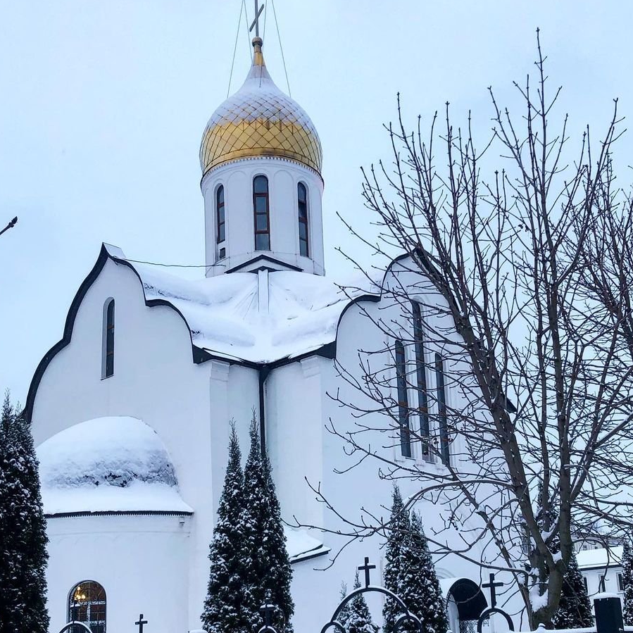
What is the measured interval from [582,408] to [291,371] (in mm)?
9963

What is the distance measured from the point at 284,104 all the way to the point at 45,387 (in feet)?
27.4

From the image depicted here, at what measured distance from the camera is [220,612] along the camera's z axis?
10883mm

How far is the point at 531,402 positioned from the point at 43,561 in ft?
21.8

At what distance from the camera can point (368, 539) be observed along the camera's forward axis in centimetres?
1481

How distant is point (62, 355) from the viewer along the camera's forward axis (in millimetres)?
17391

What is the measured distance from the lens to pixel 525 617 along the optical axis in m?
18.3

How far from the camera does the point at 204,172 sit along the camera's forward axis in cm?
2084

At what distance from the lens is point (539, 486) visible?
611 centimetres

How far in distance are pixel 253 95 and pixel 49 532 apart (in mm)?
11410

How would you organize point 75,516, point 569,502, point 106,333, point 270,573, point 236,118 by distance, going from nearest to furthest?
point 569,502
point 270,573
point 75,516
point 106,333
point 236,118

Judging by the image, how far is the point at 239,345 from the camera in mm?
16013

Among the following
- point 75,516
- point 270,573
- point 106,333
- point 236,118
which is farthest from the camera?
point 236,118

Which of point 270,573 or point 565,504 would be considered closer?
point 565,504

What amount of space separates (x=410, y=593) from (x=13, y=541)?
494cm

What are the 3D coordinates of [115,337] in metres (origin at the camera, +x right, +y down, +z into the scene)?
(-3.66, 0.39, 16.55)

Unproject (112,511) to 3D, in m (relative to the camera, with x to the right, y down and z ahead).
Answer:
(-2.99, 2.86, 13.27)

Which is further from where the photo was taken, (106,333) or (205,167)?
(205,167)

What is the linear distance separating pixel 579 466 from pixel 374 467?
34.5 feet

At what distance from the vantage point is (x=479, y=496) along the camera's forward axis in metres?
17.1

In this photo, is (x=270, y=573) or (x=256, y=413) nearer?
(x=270, y=573)

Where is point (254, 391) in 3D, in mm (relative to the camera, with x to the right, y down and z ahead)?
(-1052, 1279, 15442)

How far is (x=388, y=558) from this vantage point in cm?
1210
